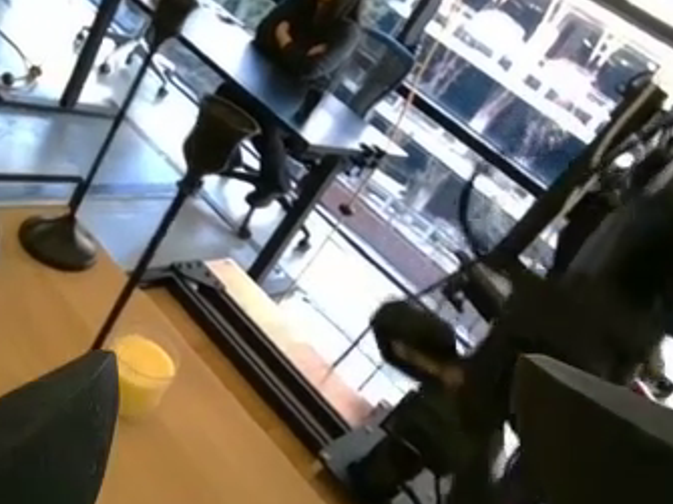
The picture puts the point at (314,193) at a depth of 7.9 feet.
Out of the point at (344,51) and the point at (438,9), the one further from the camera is the point at (438,9).
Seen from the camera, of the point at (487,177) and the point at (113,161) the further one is the point at (487,177).
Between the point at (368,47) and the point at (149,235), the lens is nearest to the point at (149,235).
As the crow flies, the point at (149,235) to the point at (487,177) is 5.9 feet.
